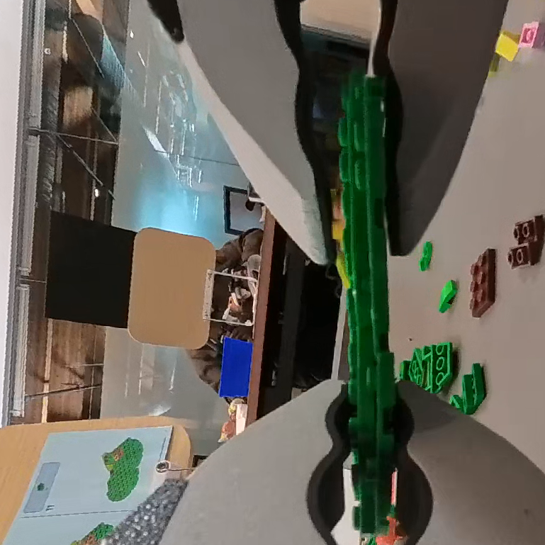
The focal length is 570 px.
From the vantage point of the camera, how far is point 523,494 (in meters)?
0.081

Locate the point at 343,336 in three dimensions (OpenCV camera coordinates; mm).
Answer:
(85, 80, 651)

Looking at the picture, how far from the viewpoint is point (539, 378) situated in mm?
172

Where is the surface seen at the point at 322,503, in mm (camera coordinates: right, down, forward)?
(9, 39, 90)

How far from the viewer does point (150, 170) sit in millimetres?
4252

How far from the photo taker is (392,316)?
0.415 m

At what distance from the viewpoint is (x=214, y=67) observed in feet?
0.462

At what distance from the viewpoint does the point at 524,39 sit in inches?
9.25

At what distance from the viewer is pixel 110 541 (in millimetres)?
80

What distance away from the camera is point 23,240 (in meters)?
4.171

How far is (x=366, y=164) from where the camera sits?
10.7cm
